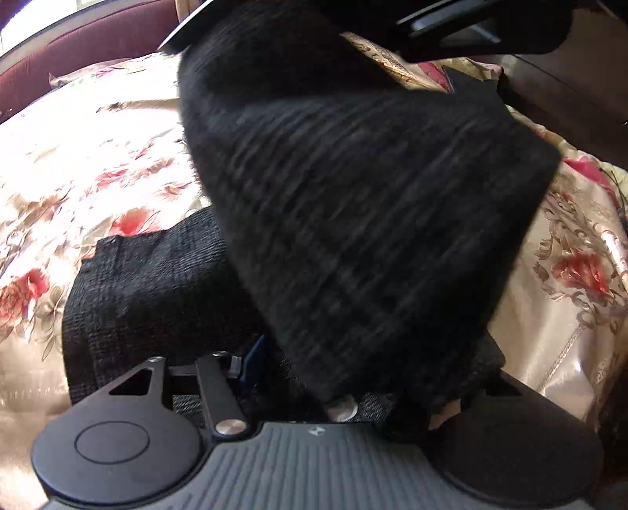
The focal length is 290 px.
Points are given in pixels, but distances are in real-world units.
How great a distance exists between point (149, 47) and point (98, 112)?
4.990 ft

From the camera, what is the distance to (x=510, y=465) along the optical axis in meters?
0.039

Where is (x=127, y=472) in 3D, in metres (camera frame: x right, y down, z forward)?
(-0.037, 0.040, 0.038)

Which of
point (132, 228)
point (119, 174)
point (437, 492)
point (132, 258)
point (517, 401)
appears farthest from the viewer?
point (119, 174)

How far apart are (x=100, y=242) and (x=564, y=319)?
1.343 feet

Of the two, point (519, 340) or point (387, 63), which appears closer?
point (519, 340)

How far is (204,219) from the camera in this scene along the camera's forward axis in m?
0.197

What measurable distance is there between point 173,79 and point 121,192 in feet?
1.477

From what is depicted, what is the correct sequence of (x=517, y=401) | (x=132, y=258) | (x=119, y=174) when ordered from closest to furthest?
(x=517, y=401) < (x=132, y=258) < (x=119, y=174)

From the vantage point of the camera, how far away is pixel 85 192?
0.265 metres

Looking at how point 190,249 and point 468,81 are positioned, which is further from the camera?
point 468,81

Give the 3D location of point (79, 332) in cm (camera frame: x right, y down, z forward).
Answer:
(-14.1, 3.8, 13.2)

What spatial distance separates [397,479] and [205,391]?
2.26 inches

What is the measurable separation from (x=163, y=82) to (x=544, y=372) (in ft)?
2.646

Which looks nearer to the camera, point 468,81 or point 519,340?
point 519,340

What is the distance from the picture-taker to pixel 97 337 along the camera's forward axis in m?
0.133

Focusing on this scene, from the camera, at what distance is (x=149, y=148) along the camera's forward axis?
1.056ft

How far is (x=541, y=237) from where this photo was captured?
278 millimetres

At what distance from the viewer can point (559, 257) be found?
0.254 m

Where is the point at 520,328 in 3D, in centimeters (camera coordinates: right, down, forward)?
(18.1, 5.1, 20.8)

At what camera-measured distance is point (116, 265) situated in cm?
16.6

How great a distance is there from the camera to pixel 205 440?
5.6 centimetres

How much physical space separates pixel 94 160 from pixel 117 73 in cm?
62.2
